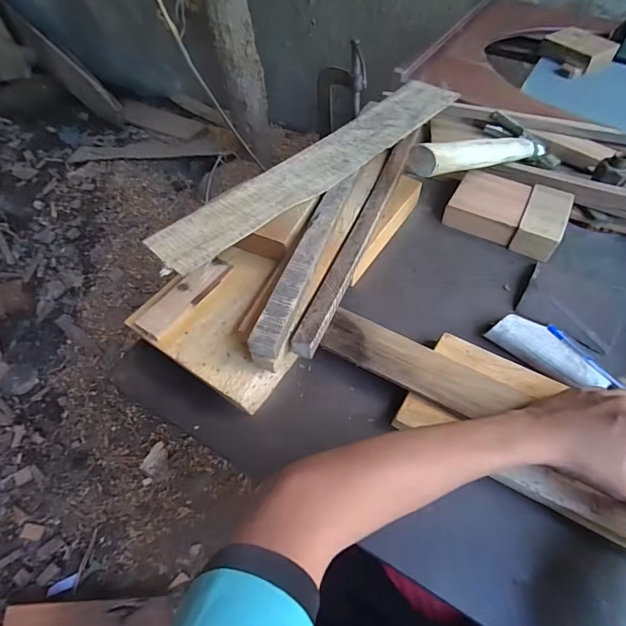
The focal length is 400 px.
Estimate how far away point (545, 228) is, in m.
0.49
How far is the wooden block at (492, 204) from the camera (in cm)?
52.8
